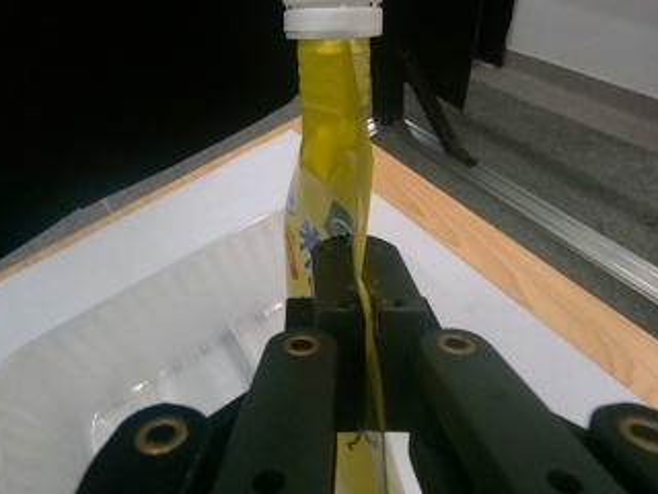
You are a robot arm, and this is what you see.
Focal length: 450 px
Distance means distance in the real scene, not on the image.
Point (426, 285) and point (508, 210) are 102.9 centimeters apart.
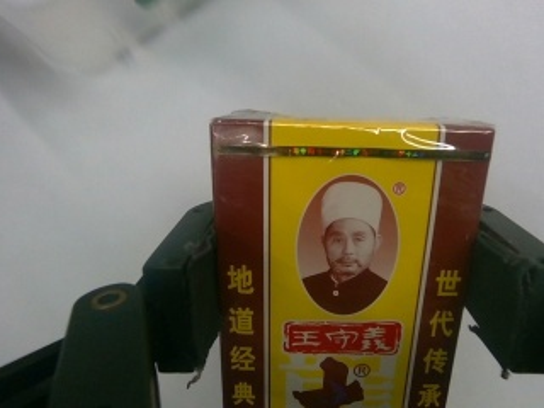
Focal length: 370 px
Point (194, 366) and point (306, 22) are 19.4 centimeters apart.
